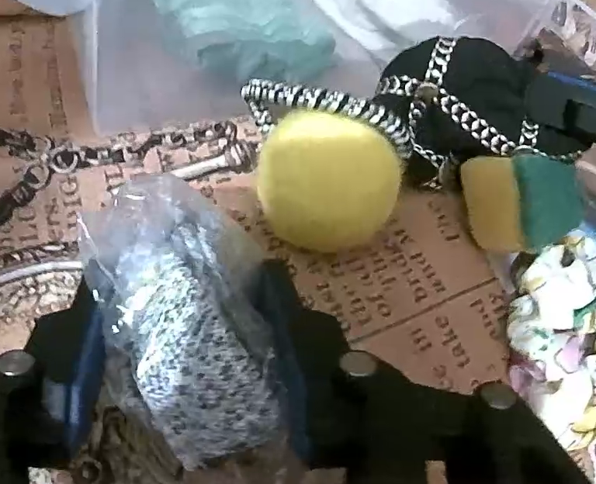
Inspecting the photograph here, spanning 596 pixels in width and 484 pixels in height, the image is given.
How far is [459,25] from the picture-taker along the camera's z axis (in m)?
0.207

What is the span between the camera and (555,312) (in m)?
0.166

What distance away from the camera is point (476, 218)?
0.180 meters

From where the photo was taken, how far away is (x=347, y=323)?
15.7cm

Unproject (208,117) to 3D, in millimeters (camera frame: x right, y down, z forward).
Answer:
(-35, -50, 184)

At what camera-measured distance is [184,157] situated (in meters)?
0.174

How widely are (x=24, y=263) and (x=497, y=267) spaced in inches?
7.00

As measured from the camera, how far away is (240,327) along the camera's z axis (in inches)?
3.99

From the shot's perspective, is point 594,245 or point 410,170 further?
point 594,245

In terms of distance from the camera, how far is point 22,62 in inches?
6.83

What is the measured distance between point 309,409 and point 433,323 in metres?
0.098

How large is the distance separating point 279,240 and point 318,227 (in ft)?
0.069

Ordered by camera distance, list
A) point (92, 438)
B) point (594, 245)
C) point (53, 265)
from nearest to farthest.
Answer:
point (92, 438) → point (53, 265) → point (594, 245)

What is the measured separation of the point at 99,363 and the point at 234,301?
3.2cm

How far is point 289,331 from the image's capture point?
9.6 centimetres

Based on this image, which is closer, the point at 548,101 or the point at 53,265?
the point at 53,265

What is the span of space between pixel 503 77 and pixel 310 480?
5.96 inches

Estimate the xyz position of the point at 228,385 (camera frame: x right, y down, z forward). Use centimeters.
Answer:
(-1.3, 3.1, 9.8)

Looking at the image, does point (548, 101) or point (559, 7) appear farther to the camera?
point (559, 7)

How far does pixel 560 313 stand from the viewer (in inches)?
6.50

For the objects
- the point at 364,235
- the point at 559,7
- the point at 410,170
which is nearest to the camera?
the point at 364,235

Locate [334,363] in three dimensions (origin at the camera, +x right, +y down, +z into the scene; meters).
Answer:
(0.008, 0.023, 0.089)
